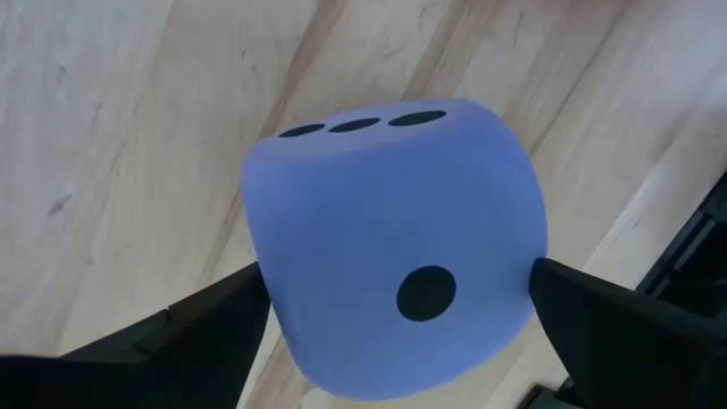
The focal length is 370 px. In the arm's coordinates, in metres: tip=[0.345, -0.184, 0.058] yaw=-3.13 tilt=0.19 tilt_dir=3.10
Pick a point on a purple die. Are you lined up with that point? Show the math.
Purple die: pixel (392, 244)
Going straight down, the gripper lands at: (400, 272)
Gap right in the picture ~ -0.006 m
Gap up in the picture ~ 0.016 m
Picture right, in the arm's axes = (cos(yaw), sin(yaw)) = (cos(-3.13), sin(-3.13)) = (-1.000, -0.012)
Picture up, in the arm's axes = (-sin(yaw), cos(yaw)) = (0.012, -1.000)
Move = gap right * picture right + gap up * picture up = -0.006 * (-1.000, -0.012) + 0.016 * (0.012, -1.000) = (0.006, -0.016) m
Goal = tip + move = (0.345, -0.184) + (0.006, -0.016) = (0.351, -0.200) m
Length of the move = sqrt(0.006**2 + (-0.016)**2) = 0.017 m
Lined up (within 0.02 m)? 0.017 < 0.02, so yes
